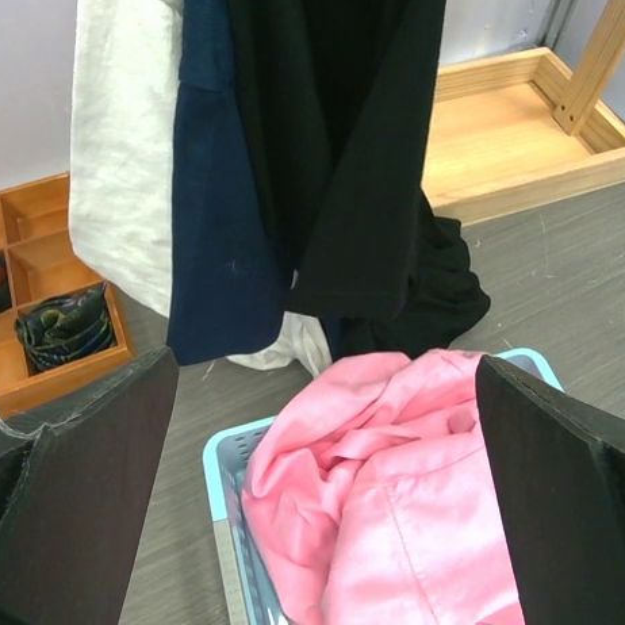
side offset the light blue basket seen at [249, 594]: Left: 5.9 cm.
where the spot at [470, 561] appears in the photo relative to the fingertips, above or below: Below.
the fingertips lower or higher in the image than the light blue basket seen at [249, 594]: Higher.
